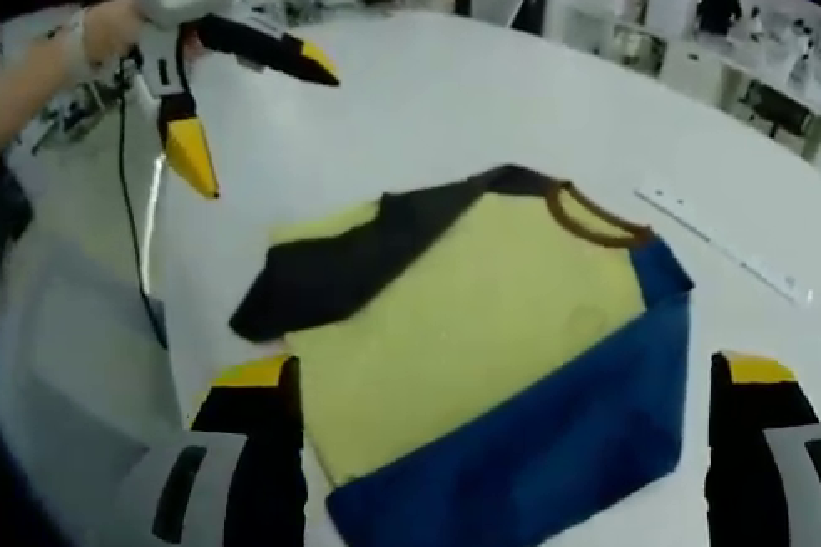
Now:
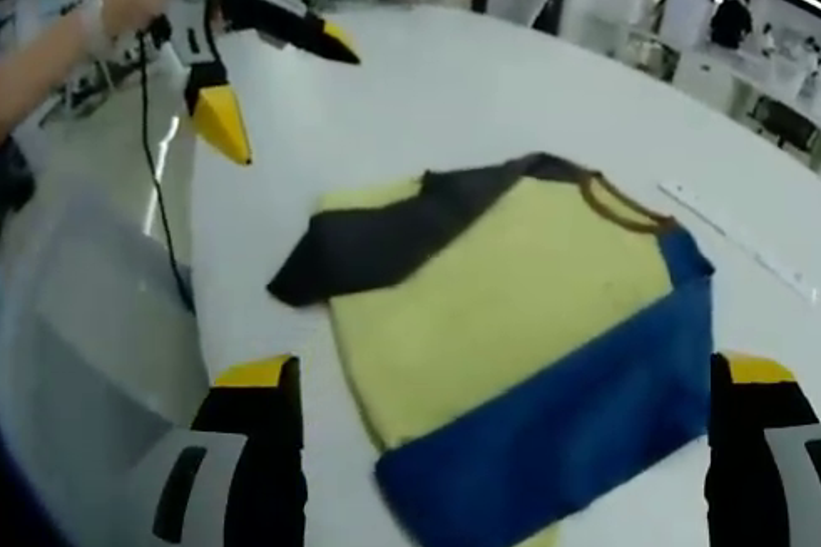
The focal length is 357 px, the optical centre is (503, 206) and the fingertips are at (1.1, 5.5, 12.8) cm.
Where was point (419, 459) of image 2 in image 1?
[368, 495]
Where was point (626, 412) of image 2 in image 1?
[582, 450]
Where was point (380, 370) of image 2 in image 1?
[332, 407]
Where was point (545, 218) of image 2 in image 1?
[508, 237]
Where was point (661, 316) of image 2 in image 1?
[632, 341]
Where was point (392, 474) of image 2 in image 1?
[341, 509]
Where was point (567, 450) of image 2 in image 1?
[515, 491]
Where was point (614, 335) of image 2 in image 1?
[580, 363]
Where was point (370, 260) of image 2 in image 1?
[325, 292]
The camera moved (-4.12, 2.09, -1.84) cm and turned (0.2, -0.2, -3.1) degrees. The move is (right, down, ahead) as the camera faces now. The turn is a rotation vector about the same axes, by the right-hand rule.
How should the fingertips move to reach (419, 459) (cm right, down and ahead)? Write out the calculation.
Match in image 1: (368, 495)
Lens distortion: too large to triangulate
Depth by eye: about 16.5 cm
Right of the camera: about -4.8 cm
Down from the camera: about 14.7 cm
From the fingertips = (right, down, depth) - fingertips = (-4.8, 14.7, 16.5) - (1.1, 5.5, 12.8) = (-5.9, 9.2, 3.7) cm
If I closed now, would that point be between the fingertips? no
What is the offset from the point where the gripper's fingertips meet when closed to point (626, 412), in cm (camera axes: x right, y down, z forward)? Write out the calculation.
Match in image 1: (582, 450)
Lens distortion: too large to triangulate
Depth by eye: about 21.2 cm
Right of the camera: about 8.7 cm
Down from the camera: about 14.6 cm
From the fingertips = (right, down, depth) - fingertips = (8.7, 14.6, 21.2) - (1.1, 5.5, 12.8) = (7.6, 9.1, 8.4) cm
If I closed now, would that point be between the fingertips? no
